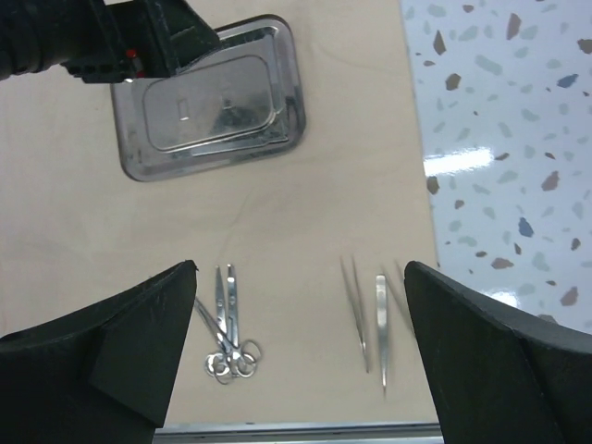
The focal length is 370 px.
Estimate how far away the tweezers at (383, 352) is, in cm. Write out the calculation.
Physical size ~ 13.5 cm
Endpoints: (381, 274), (385, 395)
Size in the image = sqrt((385 - 381)**2 + (395 - 274)**2) = 121 px
Depth = focal length * physical size / size in the image = 370 * 13.5 / 121 = 41.3 cm
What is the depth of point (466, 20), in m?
0.38
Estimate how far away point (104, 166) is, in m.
0.48
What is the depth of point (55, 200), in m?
0.49
